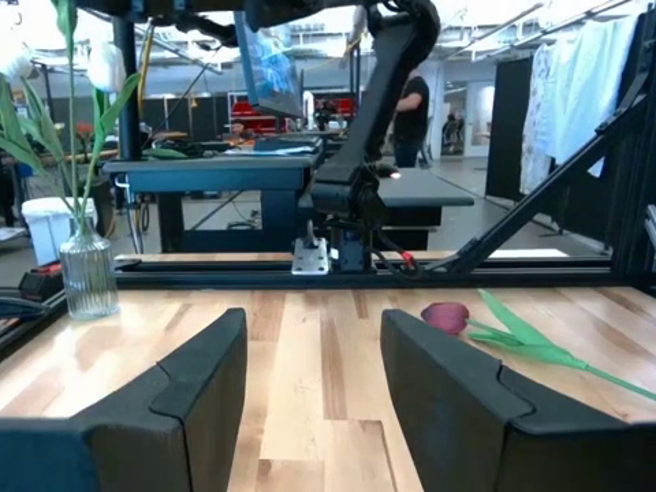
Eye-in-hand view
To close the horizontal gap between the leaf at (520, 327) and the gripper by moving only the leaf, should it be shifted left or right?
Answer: left
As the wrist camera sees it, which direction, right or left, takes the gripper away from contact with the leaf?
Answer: left
